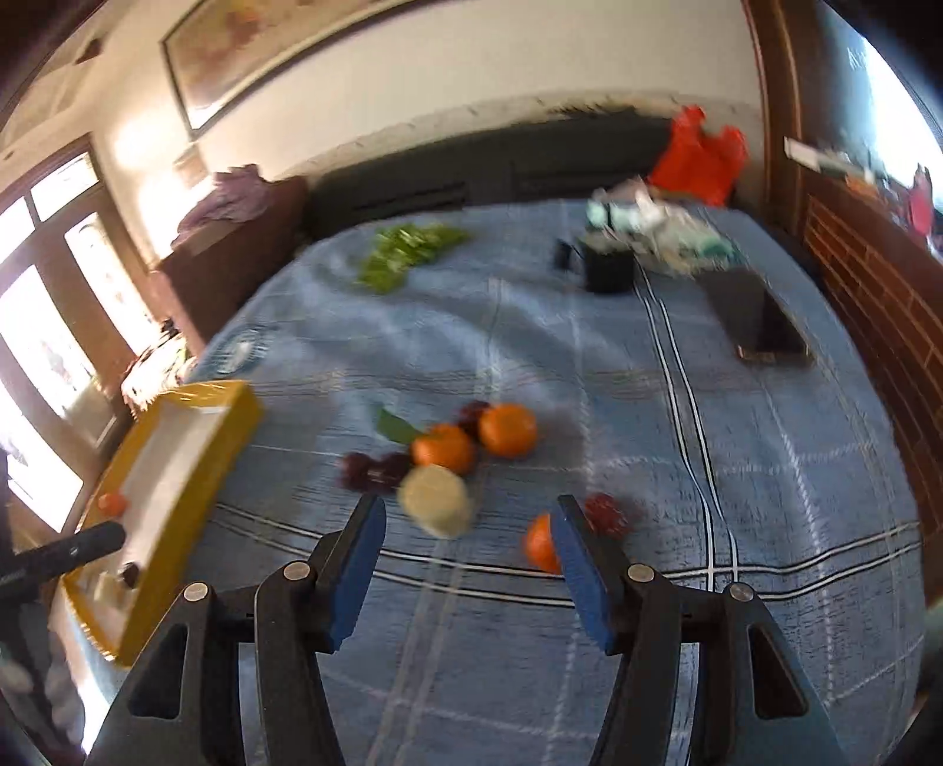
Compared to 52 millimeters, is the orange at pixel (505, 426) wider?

no

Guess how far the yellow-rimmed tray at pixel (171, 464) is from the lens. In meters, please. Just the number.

0.32

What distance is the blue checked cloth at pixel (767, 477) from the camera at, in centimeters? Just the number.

17

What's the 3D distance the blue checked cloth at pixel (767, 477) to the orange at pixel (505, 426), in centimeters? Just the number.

18

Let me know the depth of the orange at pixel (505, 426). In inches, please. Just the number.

9

